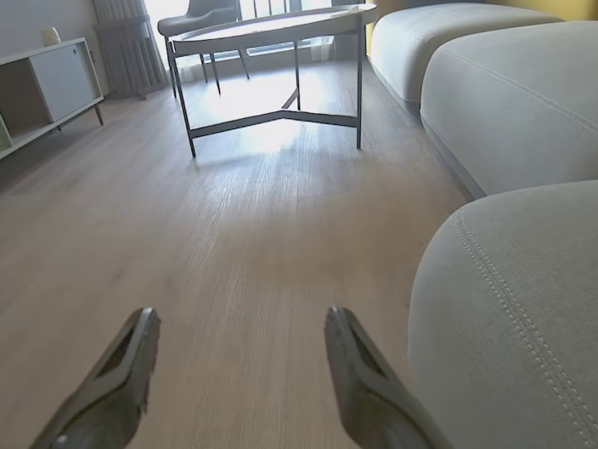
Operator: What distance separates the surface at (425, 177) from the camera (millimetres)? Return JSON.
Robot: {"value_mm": 1338}
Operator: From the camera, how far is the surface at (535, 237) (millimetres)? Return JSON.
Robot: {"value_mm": 399}
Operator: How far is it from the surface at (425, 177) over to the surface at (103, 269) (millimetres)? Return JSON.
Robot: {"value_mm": 978}
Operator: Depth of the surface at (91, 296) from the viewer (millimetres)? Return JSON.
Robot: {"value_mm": 964}
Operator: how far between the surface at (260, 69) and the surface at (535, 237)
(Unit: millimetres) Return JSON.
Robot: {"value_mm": 3247}
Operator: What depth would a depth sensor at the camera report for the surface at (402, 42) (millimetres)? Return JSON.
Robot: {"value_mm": 1858}
